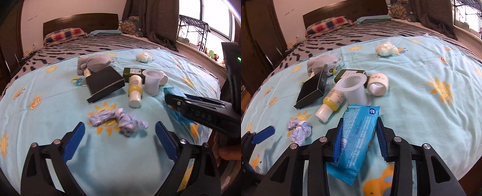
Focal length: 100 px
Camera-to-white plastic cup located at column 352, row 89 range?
14.0 centimetres.
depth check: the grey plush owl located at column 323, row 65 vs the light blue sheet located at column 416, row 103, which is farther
The grey plush owl.
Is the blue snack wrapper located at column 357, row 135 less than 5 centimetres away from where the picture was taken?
Nope.
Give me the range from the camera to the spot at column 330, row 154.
6.5 centimetres.
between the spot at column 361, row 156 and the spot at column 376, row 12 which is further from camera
The spot at column 376, row 12.
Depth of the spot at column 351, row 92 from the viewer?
14.6 centimetres.
